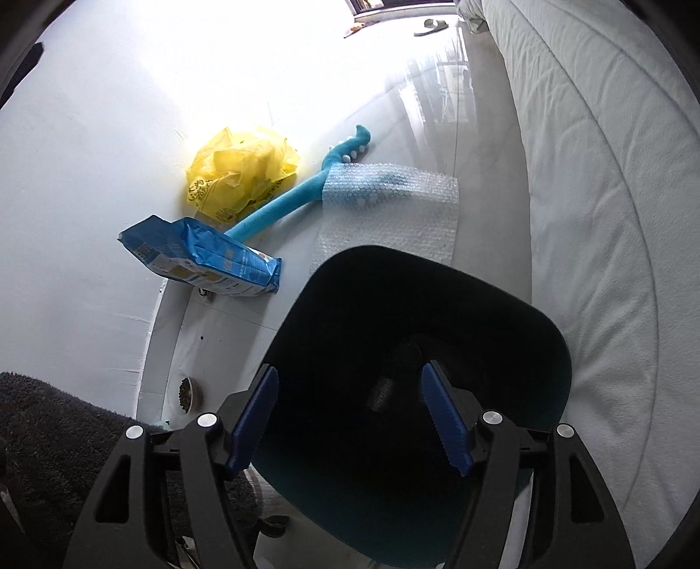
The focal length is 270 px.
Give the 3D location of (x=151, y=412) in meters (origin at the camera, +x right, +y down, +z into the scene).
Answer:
(-0.627, 0.371, 0.618)

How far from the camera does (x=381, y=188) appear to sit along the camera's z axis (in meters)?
0.535

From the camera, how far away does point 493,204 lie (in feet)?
1.521

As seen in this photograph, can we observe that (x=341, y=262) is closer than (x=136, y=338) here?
Yes

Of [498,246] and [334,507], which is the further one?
[498,246]

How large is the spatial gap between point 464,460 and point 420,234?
48.4 centimetres

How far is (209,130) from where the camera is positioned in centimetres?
66.6

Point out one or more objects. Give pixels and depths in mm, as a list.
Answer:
- yellow bag (241, 175): 617 mm
- dark bin (516, 307): 153 mm

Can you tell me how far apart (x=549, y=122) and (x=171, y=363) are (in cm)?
98.6

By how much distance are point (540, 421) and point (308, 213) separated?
0.625 m

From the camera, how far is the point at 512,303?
155 millimetres

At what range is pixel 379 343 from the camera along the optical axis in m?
0.393

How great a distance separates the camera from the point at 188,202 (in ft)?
2.180

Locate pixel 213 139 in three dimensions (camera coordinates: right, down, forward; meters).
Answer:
(-0.388, -0.444, 0.604)

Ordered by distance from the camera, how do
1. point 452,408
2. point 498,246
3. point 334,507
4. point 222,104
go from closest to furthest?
point 452,408 < point 334,507 < point 498,246 < point 222,104

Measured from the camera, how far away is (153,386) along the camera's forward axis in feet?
2.079

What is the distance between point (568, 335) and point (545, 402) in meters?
0.050

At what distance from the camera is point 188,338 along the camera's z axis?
0.685m
